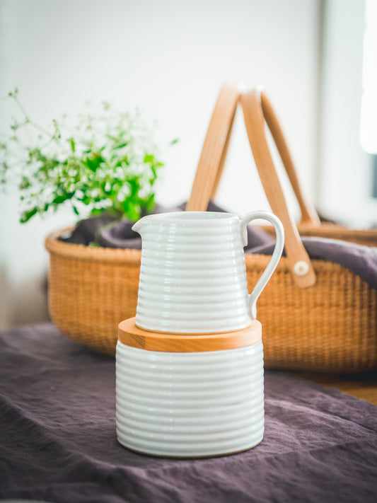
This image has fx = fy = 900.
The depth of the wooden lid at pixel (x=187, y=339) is 615 mm.
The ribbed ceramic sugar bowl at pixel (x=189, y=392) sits 620 mm from the camera.
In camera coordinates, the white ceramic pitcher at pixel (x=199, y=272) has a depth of 622 mm.
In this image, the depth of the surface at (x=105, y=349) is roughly 902 mm.
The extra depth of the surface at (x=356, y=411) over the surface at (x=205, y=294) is 113 mm.
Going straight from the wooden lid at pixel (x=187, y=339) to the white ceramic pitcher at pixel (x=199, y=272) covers 47 mm.
